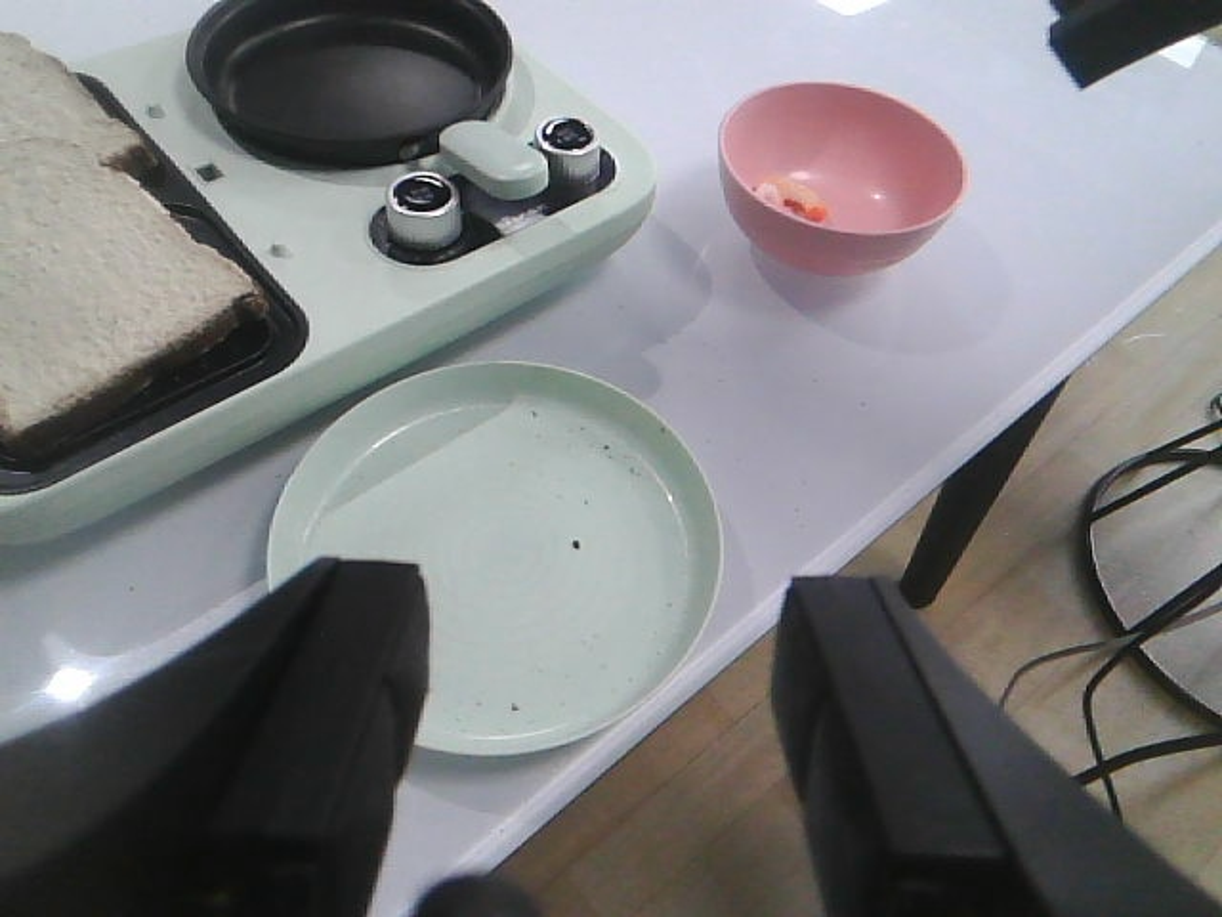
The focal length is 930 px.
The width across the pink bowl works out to 13.2cm.
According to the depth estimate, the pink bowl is 54.7cm from the camera.
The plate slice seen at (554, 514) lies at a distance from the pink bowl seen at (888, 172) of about 29.4cm.
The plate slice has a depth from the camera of 41.4cm.
